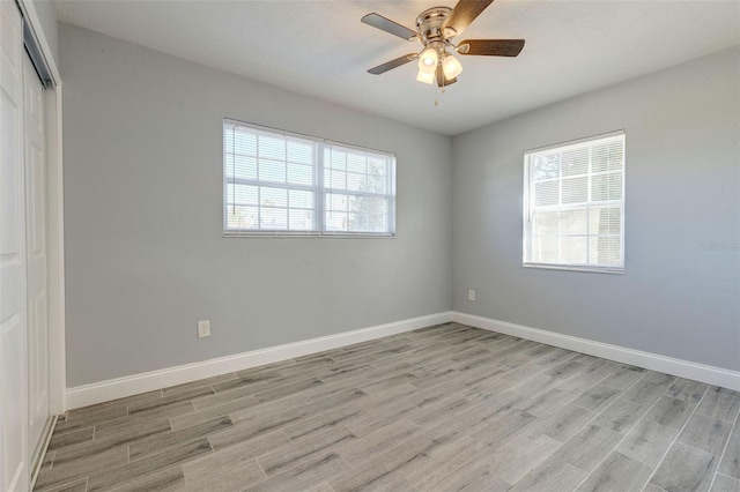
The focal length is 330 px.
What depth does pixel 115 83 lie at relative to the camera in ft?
7.83

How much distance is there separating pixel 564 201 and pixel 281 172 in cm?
295

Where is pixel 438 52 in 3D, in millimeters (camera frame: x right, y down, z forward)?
(438, -1233, 2102)

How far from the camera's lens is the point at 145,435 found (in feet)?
6.35

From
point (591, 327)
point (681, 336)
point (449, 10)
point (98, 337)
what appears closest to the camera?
point (449, 10)

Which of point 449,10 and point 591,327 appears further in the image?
point 591,327

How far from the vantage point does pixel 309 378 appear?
2.74 m

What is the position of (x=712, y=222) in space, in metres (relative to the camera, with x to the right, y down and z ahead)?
(2.69, -0.19, 2.59)

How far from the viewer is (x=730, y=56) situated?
250 centimetres

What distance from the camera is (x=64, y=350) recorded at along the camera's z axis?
2.20 meters

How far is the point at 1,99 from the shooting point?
1.21 meters

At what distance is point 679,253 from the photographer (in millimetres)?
2750

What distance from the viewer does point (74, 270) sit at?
2252 millimetres

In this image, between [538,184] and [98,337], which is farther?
[538,184]

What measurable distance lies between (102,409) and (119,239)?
1.16 metres

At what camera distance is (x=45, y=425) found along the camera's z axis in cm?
197

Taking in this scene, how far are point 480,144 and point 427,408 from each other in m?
3.31

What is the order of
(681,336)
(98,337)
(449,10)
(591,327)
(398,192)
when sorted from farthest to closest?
(398,192) > (591,327) > (681,336) > (98,337) > (449,10)

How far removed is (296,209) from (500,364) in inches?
95.1

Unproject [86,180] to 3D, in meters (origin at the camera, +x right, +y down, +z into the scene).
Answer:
(-1.97, -0.45, 2.29)

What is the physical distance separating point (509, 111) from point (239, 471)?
4028 mm

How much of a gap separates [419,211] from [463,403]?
251 cm

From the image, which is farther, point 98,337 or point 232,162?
point 232,162
